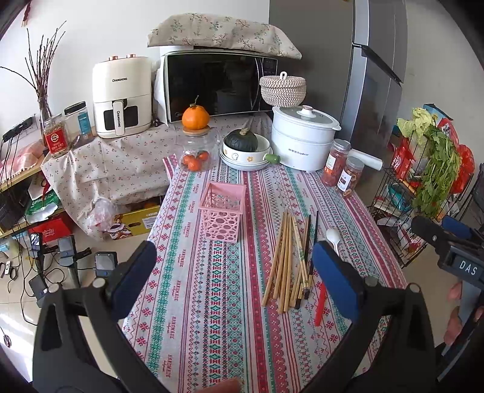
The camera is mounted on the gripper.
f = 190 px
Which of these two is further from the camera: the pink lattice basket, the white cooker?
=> The white cooker.
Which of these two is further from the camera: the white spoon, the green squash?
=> The green squash.
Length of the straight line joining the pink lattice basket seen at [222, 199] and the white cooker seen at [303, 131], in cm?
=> 31.5 centimeters.
